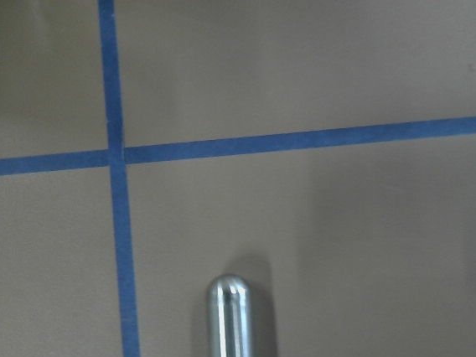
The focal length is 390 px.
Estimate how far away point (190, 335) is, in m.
0.219
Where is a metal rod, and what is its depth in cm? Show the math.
Position in the image: (229, 295)
Endpoints: (211, 340), (252, 337)
Span in the image = sqrt((252 - 211)^2 + (340 - 337)^2) = 41 px
Physical span ≈ 2.2 cm
Distance from the camera = focal length * physical span / span in the image = 390 * 2.2 / 41 = 20.9 cm
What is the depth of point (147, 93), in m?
0.226
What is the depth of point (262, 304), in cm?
21.7
